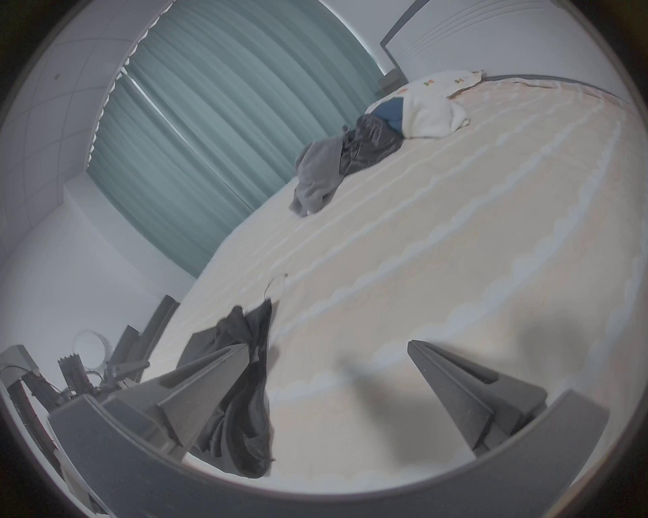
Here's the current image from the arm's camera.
Is the point at (198, 268) more than 200 inches from where the picture was taken? (yes/no) no
What depth does the camera see the point at (401, 186) at? A rough figure will do. Reply in plain English. From the look of it, the point at (401, 186) is 9 inches from the camera.
Say how far the point at (211, 263) is from the point at (204, 306). A rough figure will do. Reply in plain English. Measured in 3D, the distance from the point at (211, 263) to the point at (204, 306) is 28 inches.
Looking at this photo, what's the depth of the point at (211, 263)? A rough figure will do. Reply in plain English. The point at (211, 263) lies at roughly 42 inches from the camera.
